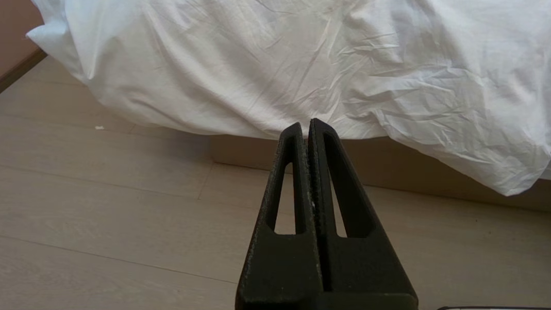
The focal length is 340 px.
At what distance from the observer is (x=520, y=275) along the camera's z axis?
0.767 meters

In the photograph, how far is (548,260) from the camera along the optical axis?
79.0cm

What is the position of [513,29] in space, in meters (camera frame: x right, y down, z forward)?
(0.315, -0.167, 0.440)

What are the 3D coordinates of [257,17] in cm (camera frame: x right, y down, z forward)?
(-2.7, -21.6, 52.7)

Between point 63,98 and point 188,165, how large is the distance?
0.609 metres

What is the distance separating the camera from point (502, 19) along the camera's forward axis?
17.33 inches

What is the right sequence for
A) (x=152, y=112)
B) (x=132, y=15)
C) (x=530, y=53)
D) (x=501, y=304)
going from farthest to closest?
(x=501, y=304) > (x=152, y=112) > (x=132, y=15) > (x=530, y=53)

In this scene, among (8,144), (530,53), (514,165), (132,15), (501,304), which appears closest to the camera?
(530,53)

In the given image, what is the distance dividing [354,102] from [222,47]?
0.811 ft

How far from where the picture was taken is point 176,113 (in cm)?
64.6

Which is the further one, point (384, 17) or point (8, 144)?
point (8, 144)

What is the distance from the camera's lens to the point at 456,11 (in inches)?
17.70

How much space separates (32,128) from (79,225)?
47.4 centimetres

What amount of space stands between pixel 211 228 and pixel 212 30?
50.0cm

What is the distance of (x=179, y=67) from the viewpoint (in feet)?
1.916

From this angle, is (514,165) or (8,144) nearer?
(514,165)

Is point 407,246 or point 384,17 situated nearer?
point 384,17

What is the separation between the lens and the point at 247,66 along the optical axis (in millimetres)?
568

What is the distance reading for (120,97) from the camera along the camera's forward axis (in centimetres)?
64.6

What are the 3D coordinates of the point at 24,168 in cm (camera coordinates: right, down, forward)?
(-74.0, 4.1, 99.7)

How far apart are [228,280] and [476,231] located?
24.37 inches

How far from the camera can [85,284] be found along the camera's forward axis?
2.500ft

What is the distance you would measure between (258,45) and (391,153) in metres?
0.455
